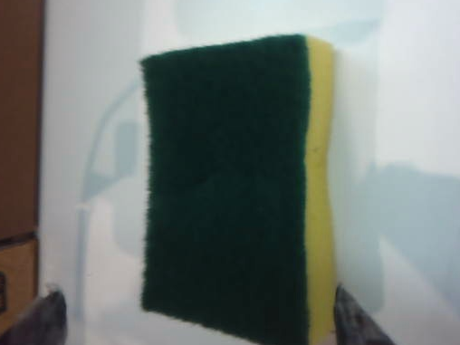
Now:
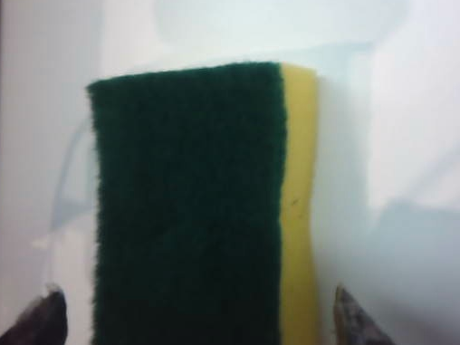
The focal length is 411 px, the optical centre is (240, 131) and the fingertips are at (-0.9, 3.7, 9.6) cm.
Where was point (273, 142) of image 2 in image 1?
[300, 99]
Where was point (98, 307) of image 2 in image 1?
[149, 244]
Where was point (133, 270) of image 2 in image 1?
[178, 213]
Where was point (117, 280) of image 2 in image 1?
[163, 223]
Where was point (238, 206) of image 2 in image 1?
[269, 153]
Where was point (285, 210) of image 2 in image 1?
[308, 155]
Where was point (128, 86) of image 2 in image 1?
[176, 59]
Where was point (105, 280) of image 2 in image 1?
[155, 221]
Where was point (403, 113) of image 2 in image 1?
[406, 77]
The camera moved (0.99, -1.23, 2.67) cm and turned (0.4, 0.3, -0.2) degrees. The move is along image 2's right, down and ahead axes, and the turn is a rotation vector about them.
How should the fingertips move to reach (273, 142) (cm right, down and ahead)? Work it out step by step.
Same point in image 1: (300, 99)
Lens distortion: small
Corrected for the turn = (300, 99) rotated by (-0.4, -0.3, 0.2) degrees = (298, 102)
Shift in y = 102 − 142 = -40 px
Pixels from centre = 102 − 131 = -29 px
Depth = (focal length × move down − pixels from centre × move ahead) / shift = (411 × (-1.23) − (-29) × 2.67) / (-40) = (-505.53 − (-77.43)) / (-40) = -428.1 / (-40) = 10.7 cm
Right of the camera = (x − centre x) × depth / focal length = (273 − 240) × 10.7 / 411 = 0.9 cm
Down from the camera = (y − centre y) × depth / focal length = (142 − 131) × 10.7 / 411 = 0.3 cm
Offset = (right, down, depth) − fingertips = (0.9, 0.3, 10.7) − (-0.9, 3.7, 9.6) = (1.8, -3.4, 1.1) cm
Between the fingers? no
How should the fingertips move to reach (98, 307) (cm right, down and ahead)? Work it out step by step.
Same point in image 1: (149, 244)
Lens distortion: small
Corrected for the turn = (149, 244) rotated by (-0.4, -0.3, 0.2) degrees = (146, 247)
Shift in y = 247 − 307 = -60 px
Pixels from centre = 247 − 131 = 116 px
Depth = (focal length × move down − pixels from centre × move ahead) / shift = (411 × (-1.23) − 116 × 2.67) / (-60) = (-505.53 − 309.72) / (-60) = -815.25 / (-60) = 13.6 cm
Right of the camera = (x − centre x) × depth / focal length = (98 − 240) × 13.6 / 411 = -4.7 cm
Down from the camera = (y − centre y) × depth / focal length = (307 − 131) × 13.6 / 411 = 5.8 cm
Offset = (right, down, depth) − fingertips = (-4.7, 5.8, 13.6) − (-0.9, 3.7, 9.6) = (-3.8, 2.1, 4.0) cm
Between the fingers? no
